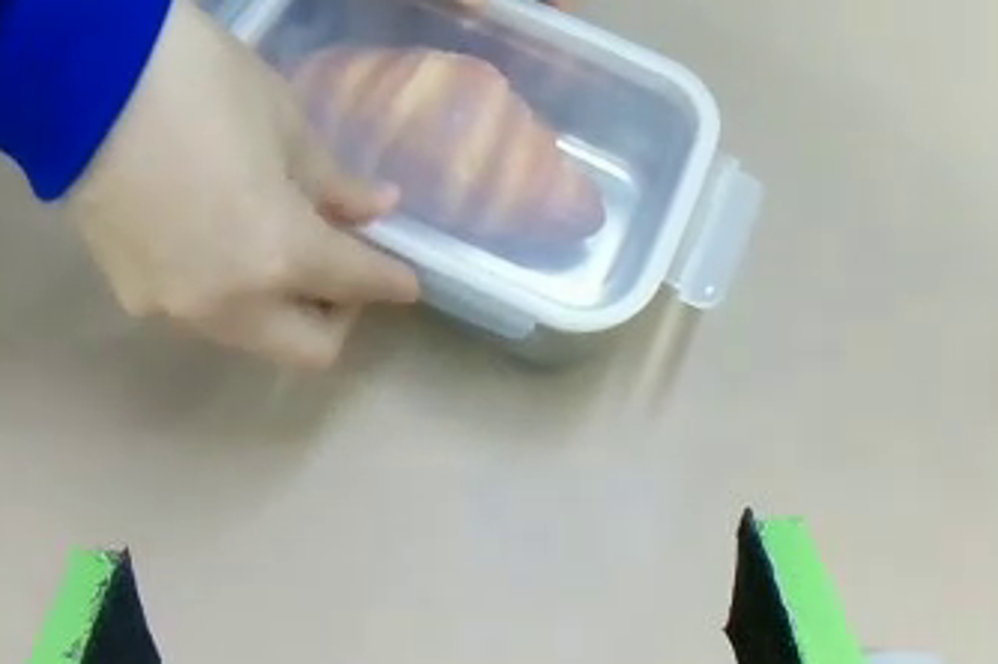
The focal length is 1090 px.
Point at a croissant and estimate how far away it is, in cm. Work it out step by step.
Pixel: (425, 121)
Edge pixels: (329, 48), (583, 239)
Apparent span = sqrt((583 - 329)^2 + (239 - 48)^2) = 318 px
Real span: about 13.3 cm
Distance from the camera = focal length * real span / apparent span = 1090 * 13.3 / 318 = 45.6 cm
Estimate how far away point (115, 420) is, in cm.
39.6
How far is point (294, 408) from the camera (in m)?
0.407
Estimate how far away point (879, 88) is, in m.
0.520
